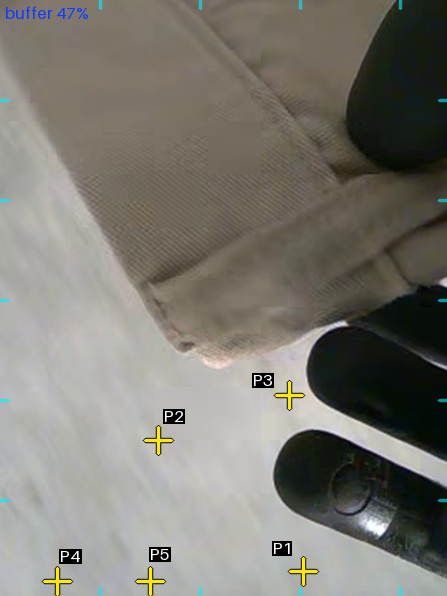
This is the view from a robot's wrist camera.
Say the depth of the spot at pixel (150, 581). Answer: 0.731 m
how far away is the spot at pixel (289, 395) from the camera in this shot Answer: 0.704 m
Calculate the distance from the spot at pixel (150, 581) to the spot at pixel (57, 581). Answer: 0.098 m
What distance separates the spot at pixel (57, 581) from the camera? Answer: 0.698 m
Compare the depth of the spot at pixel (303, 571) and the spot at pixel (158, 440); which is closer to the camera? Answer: The spot at pixel (158, 440)
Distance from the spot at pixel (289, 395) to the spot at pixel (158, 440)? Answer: 0.144 m
